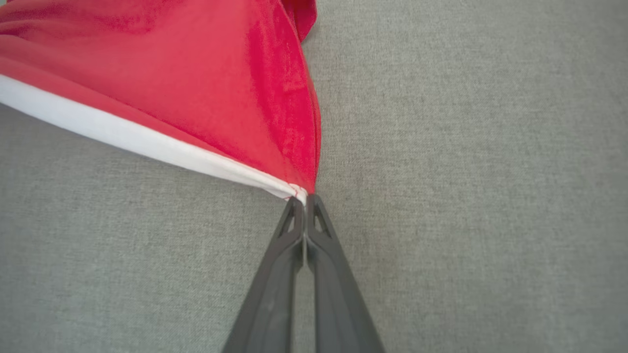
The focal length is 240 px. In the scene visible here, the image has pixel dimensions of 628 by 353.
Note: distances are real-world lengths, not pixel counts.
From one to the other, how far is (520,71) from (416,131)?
0.078 m

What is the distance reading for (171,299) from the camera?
111 millimetres

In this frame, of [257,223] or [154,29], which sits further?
[154,29]

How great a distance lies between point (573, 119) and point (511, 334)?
0.381 feet

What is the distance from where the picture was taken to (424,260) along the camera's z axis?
106 mm

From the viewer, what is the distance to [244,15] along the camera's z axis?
5.79 inches

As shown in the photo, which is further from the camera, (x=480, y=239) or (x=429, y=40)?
(x=429, y=40)

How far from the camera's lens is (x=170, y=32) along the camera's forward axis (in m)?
0.153

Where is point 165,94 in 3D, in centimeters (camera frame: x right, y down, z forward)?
(-8.5, -4.6, 13.8)

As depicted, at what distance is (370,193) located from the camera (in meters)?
0.117

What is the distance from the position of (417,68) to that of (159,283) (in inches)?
7.05

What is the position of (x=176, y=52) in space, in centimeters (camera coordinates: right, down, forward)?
(-8.5, -7.6, 14.7)

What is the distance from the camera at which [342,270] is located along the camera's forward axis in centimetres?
6.5

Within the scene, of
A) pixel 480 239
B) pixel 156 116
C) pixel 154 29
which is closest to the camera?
pixel 480 239

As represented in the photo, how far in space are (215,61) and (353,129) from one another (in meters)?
0.091

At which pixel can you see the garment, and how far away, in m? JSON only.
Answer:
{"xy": [211, 83], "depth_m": 0.138}

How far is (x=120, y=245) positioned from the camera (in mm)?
120

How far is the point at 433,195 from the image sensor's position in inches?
4.50
